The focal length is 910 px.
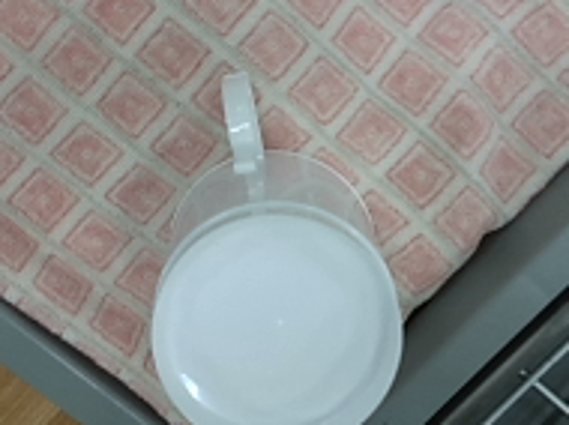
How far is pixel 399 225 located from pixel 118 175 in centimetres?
9.6

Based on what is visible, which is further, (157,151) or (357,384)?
(157,151)

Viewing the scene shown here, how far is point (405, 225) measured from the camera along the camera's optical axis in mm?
311

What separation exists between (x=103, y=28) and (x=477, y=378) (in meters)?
0.169

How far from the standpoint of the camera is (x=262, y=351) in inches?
9.72

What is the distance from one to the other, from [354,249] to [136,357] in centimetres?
10.1

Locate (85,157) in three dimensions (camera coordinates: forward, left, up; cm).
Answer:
(30.1, 6.6, 1.8)

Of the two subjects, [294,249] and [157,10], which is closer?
[294,249]

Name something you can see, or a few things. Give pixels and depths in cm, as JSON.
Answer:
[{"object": "mug", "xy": [277, 324], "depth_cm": 24.6}, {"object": "cloth", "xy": [49, 16], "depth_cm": 29.2}]

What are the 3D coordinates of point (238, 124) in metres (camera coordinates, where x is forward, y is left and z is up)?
(0.261, 0.013, 0.025)

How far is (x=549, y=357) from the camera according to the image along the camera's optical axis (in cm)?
38.7

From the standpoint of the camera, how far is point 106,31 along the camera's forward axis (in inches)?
11.50

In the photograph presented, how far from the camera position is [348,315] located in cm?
24.5

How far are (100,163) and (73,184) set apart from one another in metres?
0.012

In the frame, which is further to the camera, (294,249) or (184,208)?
(184,208)

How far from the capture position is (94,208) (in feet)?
1.005

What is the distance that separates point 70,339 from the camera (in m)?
0.299

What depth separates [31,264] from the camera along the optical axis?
298 mm
